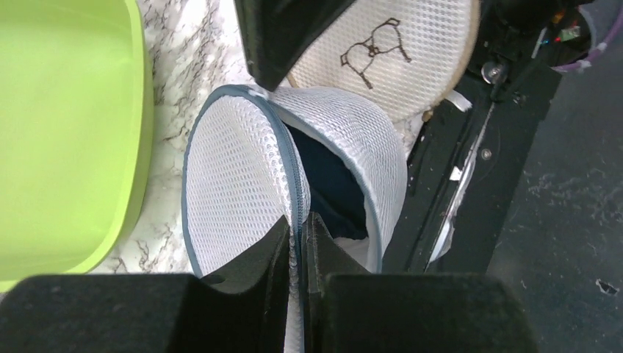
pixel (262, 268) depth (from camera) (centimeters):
8
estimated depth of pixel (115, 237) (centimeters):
24
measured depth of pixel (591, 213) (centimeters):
36
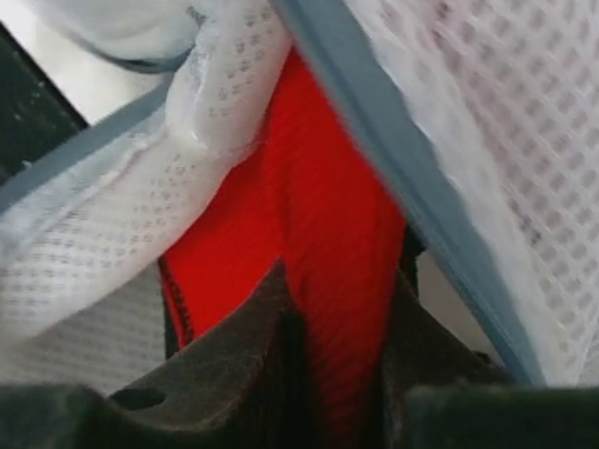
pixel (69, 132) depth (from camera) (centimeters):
28
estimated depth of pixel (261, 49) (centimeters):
11
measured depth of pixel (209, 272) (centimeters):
17
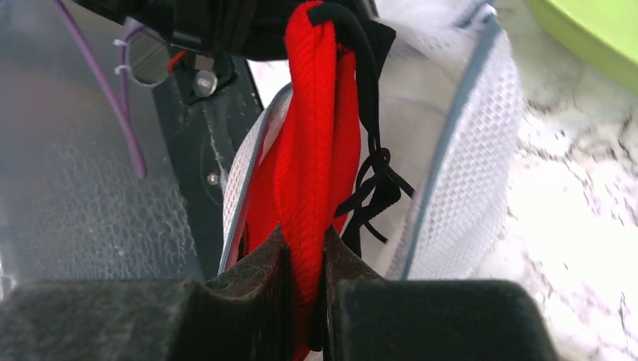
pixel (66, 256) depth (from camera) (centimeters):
43
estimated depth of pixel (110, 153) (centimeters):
40
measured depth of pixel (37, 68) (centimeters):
48
